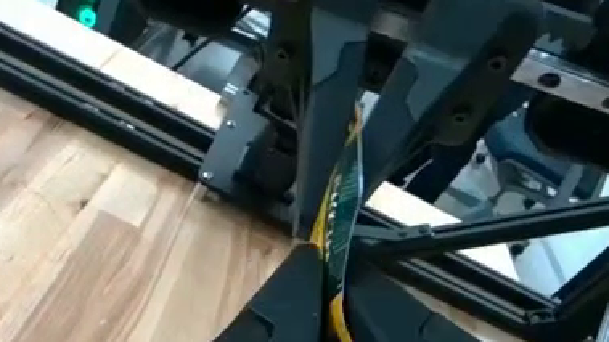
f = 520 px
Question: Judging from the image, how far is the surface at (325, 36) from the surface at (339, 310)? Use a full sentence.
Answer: Between the surface at (325, 36) and the surface at (339, 310), the distance is 9 cm.

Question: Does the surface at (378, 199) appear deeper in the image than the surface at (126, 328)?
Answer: yep

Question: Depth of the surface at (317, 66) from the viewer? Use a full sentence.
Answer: Seen from the camera, the surface at (317, 66) lies at a depth of 14 cm.

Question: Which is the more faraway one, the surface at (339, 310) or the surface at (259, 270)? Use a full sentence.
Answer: In terms of distance to the camera, between the surface at (339, 310) and the surface at (259, 270) the larger belongs to the surface at (259, 270).

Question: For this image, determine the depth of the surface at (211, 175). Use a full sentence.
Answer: The camera sees the surface at (211, 175) at a depth of 49 cm.

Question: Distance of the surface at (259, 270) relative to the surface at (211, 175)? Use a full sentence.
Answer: The distance of the surface at (211, 175) from the surface at (259, 270) is about 10 cm.

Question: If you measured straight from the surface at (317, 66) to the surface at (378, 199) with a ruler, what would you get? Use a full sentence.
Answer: The straight-line distance between the surface at (317, 66) and the surface at (378, 199) is 50 cm.

